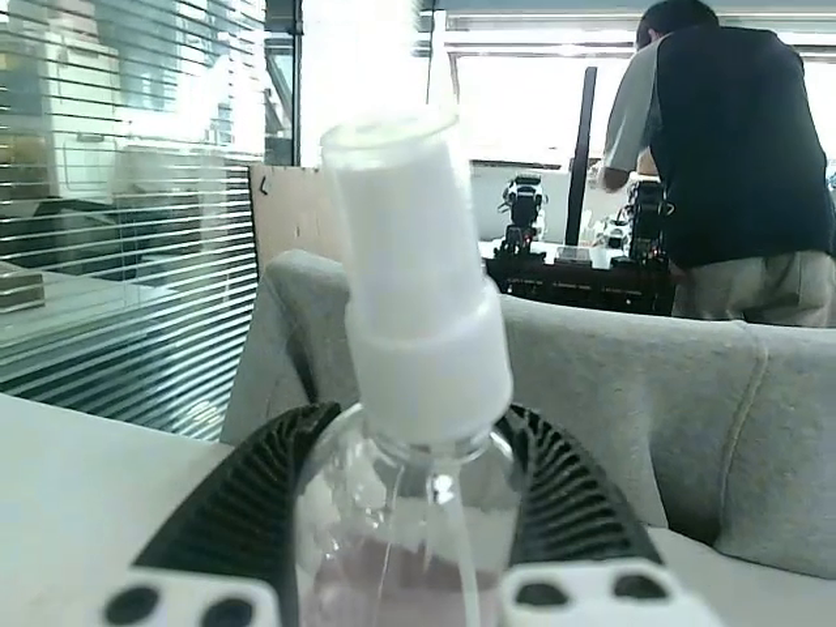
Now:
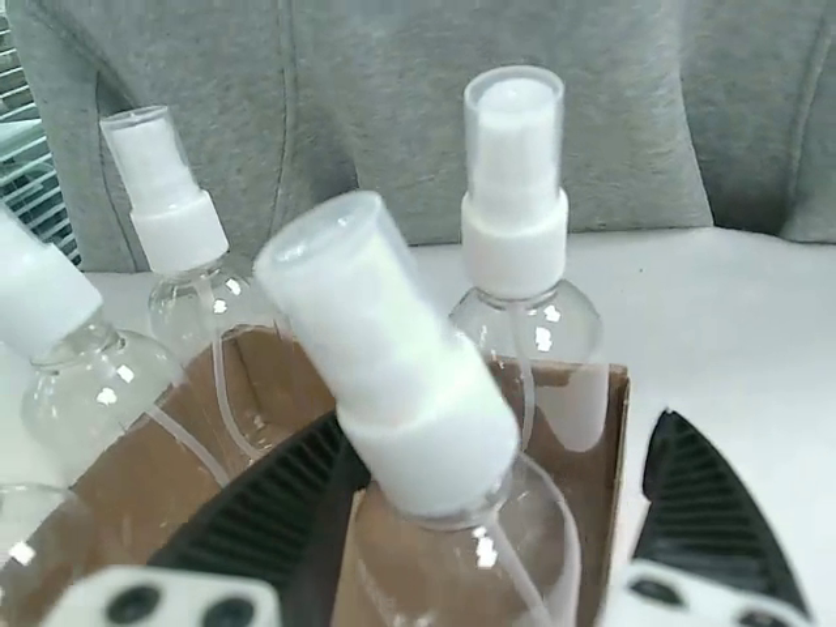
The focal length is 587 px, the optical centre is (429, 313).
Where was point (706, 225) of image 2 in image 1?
[662, 526]
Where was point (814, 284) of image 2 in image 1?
[732, 589]
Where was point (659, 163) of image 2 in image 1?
[636, 479]
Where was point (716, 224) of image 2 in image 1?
[670, 527]
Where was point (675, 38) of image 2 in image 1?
[650, 413]
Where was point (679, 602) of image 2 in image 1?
on the gripper
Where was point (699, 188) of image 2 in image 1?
[662, 501]
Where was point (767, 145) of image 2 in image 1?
[706, 486]
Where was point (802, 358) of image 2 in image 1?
out of view
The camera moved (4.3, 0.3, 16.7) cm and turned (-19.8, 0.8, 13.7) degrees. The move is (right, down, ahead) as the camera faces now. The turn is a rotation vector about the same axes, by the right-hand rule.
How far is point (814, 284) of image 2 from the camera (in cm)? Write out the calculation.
In image 1: (732, 589)
Lens distortion: small
With the camera's turn undone = (732, 589) rotated by (19.8, -0.8, -13.7) degrees = (729, 299)
Disparity in x = 729 − 814 = -85 px
Pixels from centre = 729 − 429 = 300 px
Depth = (focal length × move right − pixels from centre × move ahead) / disparity = (587 × 4.3 − 300 × 16.7) / (-85) = (2524.1 − 5010) / (-85) = -2485.9 / (-85) = 29.2 cm
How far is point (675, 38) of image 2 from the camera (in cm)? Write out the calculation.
In image 1: (650, 413)
Lens distortion: small
With the camera's turn undone = (650, 413) rotated by (19.8, -0.8, -13.7) degrees = (637, 155)
Disparity in y = 155 − 38 = 117 px
Pixels from centre = 155 − 313 = -158 px
Depth = (focal length × move down − pixels from centre × move ahead) / disparity = (587 × 0.3 − (-158) × 16.7) / 117 = (176.1 − (-2638.6)) / 117 = 2814.7 / 117 = 24.1 cm
